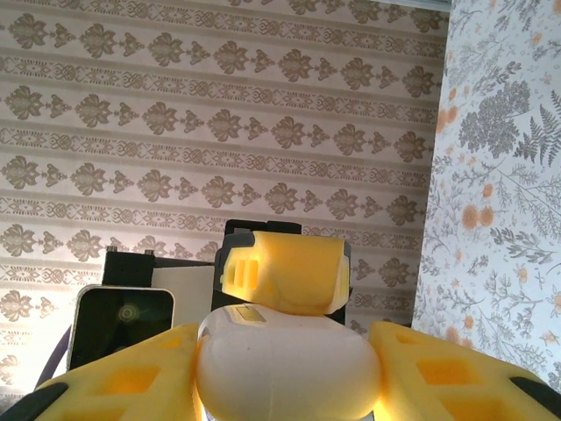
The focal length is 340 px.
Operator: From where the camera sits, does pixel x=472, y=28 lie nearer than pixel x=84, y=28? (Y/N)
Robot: Y.
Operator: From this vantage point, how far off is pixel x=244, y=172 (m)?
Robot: 0.738 metres.
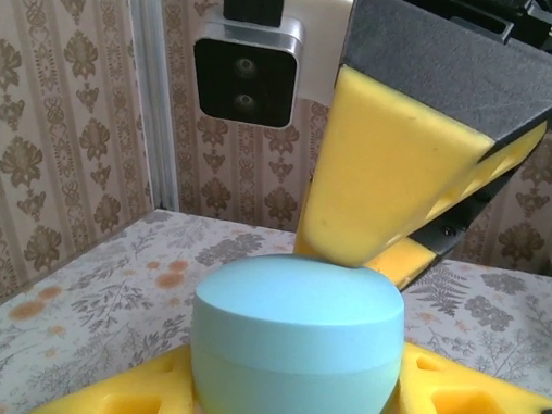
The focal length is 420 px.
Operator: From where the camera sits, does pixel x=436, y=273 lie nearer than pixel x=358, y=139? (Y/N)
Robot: N.
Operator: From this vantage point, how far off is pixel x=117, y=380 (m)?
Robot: 0.072 metres.
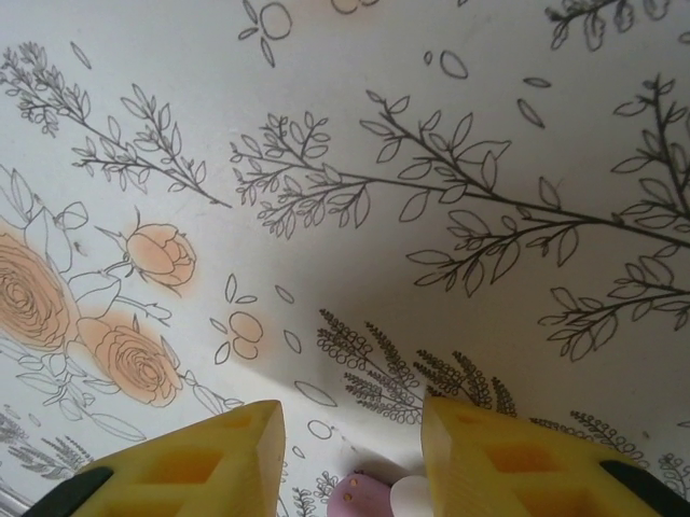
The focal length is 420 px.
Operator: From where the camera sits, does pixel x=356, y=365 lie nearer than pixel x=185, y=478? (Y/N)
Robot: N.
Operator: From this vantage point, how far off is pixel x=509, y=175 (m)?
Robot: 0.069 metres.
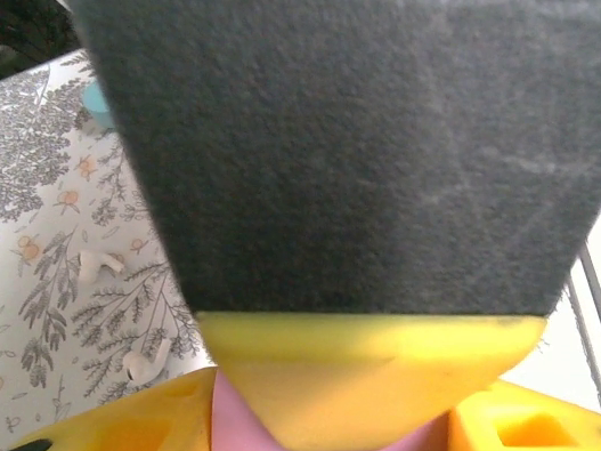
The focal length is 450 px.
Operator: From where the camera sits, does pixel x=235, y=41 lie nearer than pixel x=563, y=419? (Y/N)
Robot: Y.
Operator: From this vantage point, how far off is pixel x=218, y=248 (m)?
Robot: 0.041 metres.
